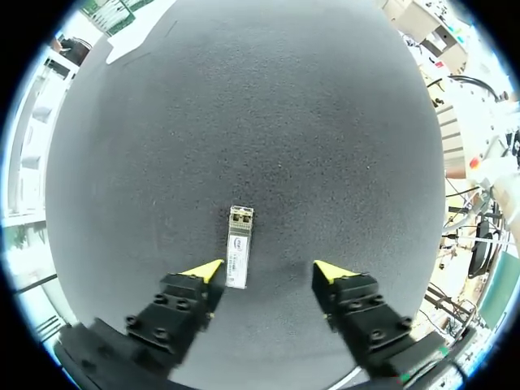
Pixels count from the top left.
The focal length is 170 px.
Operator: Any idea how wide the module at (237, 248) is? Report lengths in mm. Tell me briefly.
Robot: Roughly 15 millimeters.
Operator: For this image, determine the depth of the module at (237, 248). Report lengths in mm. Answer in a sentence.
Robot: I'd estimate 102 millimeters.
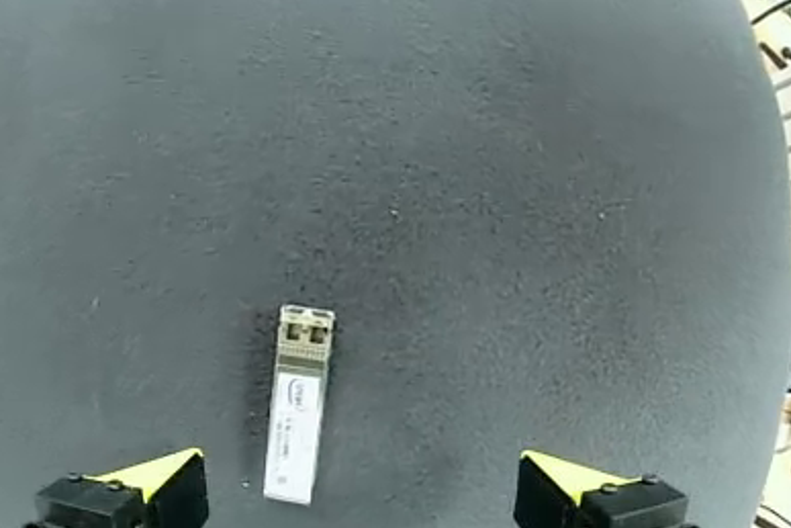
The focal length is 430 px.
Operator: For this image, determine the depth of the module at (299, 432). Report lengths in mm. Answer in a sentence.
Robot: I'd estimate 113 millimeters.
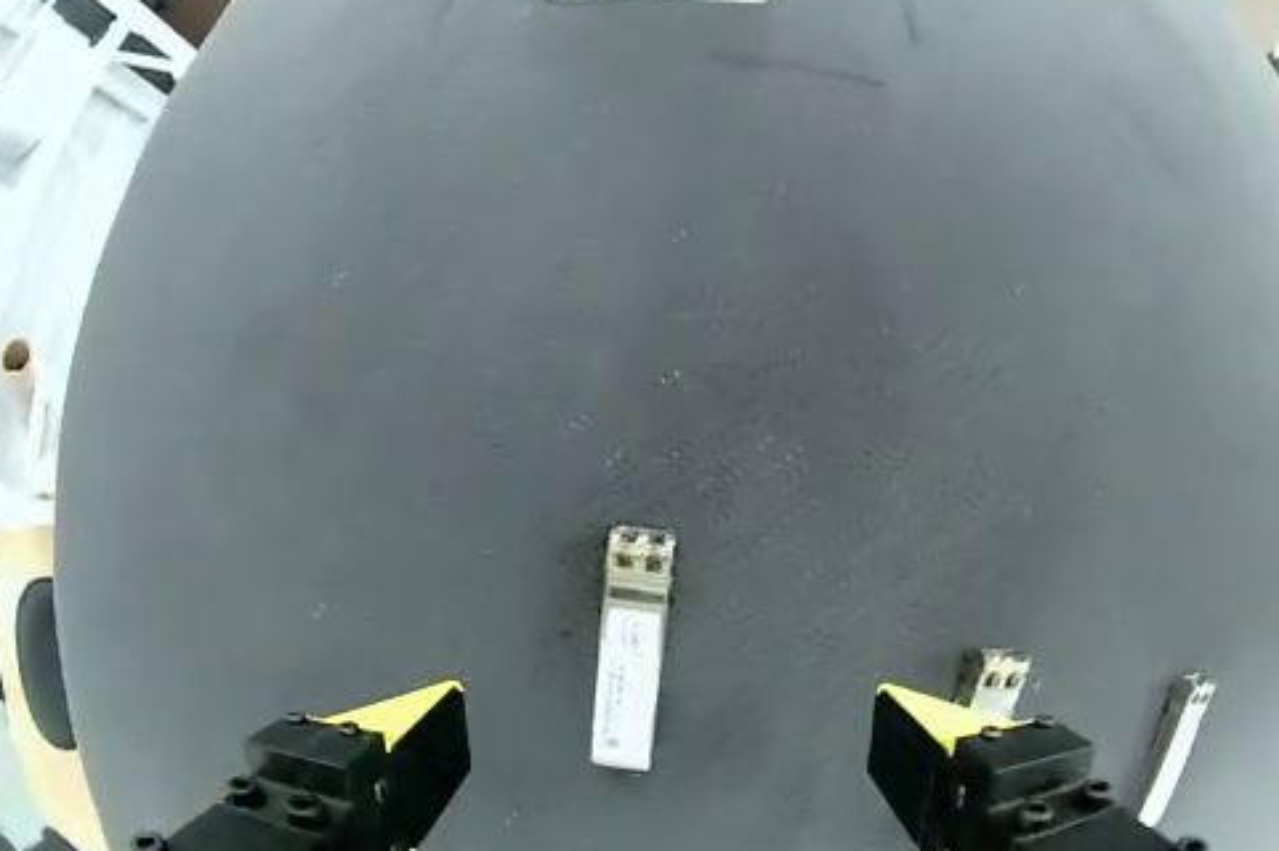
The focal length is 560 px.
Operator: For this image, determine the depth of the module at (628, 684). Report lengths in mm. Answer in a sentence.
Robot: I'd estimate 122 millimeters.
